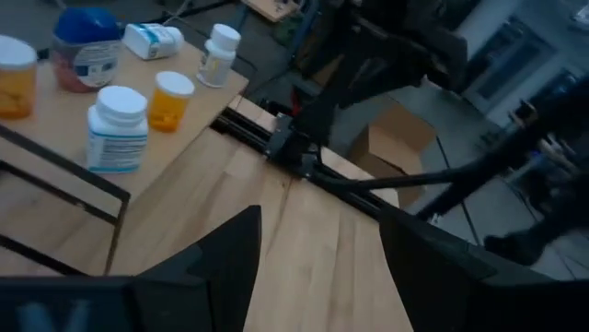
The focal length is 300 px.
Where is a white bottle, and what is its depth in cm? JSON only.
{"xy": [117, 121], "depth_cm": 26.4}
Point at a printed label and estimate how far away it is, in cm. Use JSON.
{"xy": [115, 151], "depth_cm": 28.5}
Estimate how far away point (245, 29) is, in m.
3.528
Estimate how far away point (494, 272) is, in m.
0.061
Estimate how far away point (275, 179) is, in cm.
67.3
